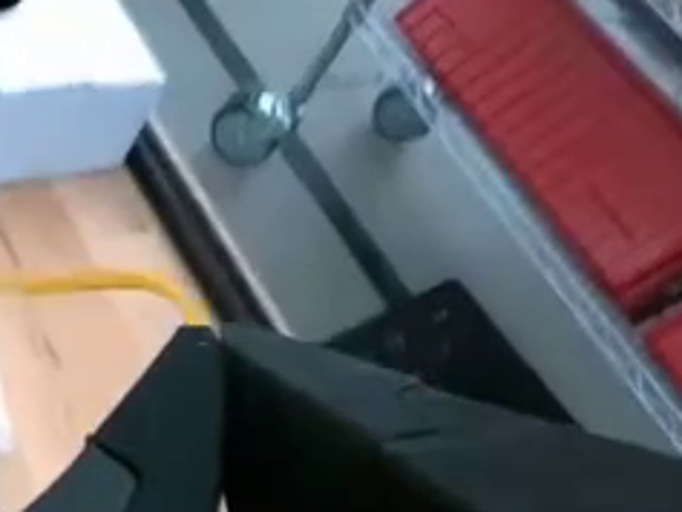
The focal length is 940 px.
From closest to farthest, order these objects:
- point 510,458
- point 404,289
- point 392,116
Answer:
point 510,458 → point 404,289 → point 392,116

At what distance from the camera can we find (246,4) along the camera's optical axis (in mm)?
2057

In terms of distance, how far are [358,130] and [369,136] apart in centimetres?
2.7

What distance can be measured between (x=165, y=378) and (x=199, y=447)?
1.6 centimetres

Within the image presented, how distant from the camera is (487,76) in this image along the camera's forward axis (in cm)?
141.1

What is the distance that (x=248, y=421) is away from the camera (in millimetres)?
94

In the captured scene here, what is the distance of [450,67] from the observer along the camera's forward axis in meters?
1.439

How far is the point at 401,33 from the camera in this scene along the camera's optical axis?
148.4 cm

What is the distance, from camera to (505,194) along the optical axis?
140.7cm

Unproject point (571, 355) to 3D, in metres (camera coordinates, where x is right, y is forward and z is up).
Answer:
(0.405, 1.867, -0.179)

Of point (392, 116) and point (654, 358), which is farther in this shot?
point (392, 116)

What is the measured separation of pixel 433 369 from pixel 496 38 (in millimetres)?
736

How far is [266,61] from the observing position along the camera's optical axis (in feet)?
6.411

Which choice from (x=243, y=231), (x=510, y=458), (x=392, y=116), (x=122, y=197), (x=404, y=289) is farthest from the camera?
(x=392, y=116)

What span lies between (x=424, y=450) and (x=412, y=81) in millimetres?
1471

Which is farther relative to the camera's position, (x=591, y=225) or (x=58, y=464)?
(x=591, y=225)

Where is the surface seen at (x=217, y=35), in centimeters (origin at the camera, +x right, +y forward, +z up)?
(-25.8, 193.0, 46.0)

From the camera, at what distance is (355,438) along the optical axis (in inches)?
2.92

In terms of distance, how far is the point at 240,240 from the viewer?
1.609m

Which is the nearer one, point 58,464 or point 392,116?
point 58,464

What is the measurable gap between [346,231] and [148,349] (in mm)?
1275

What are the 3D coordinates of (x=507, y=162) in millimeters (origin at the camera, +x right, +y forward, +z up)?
(223, 1388, 133)

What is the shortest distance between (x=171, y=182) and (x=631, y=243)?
2.919ft
